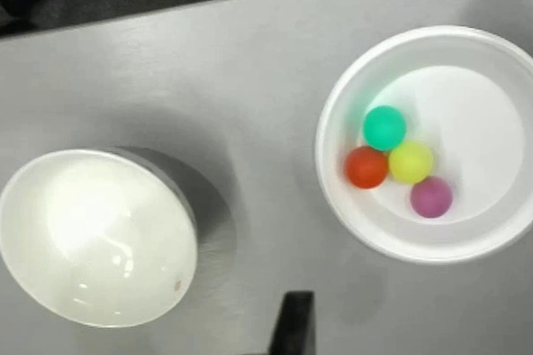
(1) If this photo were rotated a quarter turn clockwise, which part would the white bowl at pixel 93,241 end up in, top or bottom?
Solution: top
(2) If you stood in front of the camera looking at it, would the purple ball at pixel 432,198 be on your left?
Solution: yes
